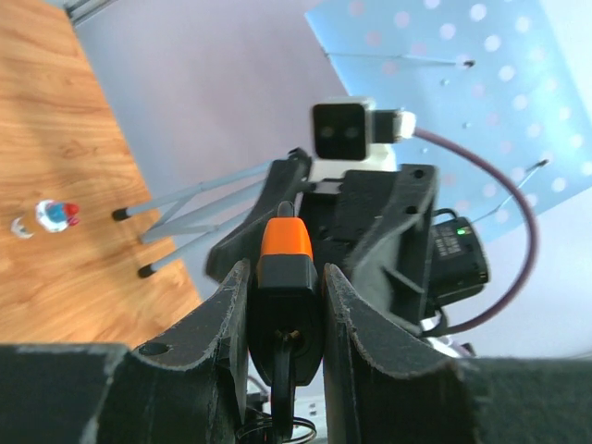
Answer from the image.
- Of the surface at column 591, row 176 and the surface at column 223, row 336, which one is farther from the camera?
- the surface at column 591, row 176
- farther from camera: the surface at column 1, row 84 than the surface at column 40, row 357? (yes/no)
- yes
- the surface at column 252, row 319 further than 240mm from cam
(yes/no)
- no
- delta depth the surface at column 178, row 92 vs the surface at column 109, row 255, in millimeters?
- 192mm
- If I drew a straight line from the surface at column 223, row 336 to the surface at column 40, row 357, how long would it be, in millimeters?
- 51mm
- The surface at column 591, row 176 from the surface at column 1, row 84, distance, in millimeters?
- 816mm
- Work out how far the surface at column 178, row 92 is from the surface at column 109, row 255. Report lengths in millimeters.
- 368mm
